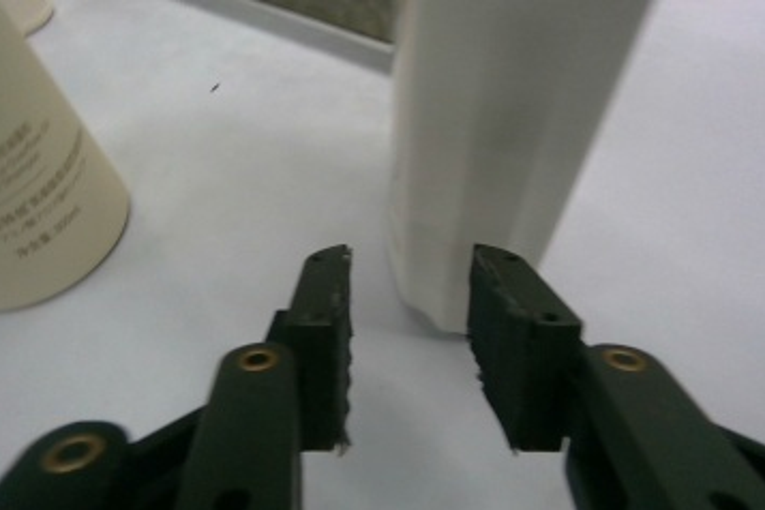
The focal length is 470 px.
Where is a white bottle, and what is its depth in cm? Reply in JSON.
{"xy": [22, 196], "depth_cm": 14.6}
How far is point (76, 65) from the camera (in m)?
0.264
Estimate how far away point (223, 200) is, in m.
0.201
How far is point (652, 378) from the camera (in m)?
0.065
